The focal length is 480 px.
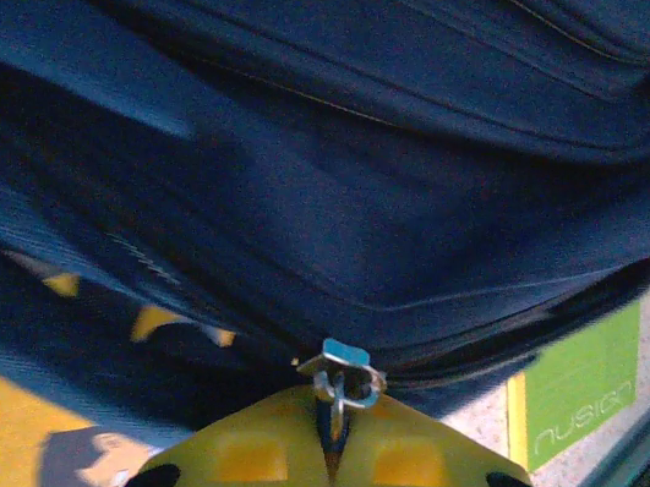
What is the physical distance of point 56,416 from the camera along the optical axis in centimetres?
15.2

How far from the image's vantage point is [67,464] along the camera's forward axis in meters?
0.16

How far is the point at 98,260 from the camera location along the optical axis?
0.10 meters

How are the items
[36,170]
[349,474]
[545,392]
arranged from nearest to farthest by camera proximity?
[349,474], [36,170], [545,392]

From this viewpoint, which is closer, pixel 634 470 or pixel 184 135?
pixel 184 135

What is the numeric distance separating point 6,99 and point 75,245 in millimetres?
32

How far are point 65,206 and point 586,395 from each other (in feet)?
1.21

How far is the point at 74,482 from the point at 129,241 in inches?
4.35

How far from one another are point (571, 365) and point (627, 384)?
91 millimetres

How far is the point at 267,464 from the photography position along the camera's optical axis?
0.237 ft

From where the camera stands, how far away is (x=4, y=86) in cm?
9.2

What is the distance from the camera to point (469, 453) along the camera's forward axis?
0.221 feet

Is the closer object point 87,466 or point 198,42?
point 198,42

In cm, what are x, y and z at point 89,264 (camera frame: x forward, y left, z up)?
(9.7, 4.8, -0.4)

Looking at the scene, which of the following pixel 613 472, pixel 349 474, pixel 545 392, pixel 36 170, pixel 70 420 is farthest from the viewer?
pixel 613 472

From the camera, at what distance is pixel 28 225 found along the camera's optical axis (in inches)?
3.68

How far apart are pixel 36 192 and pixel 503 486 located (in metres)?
0.10

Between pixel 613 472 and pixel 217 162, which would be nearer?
pixel 217 162

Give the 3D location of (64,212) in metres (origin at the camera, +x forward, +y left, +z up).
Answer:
(0.095, 0.052, 0.006)

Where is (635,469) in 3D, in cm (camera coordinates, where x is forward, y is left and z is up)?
(40.9, -27.0, -19.6)

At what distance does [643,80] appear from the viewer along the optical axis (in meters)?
0.15

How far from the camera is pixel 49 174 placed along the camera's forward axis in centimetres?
9.5
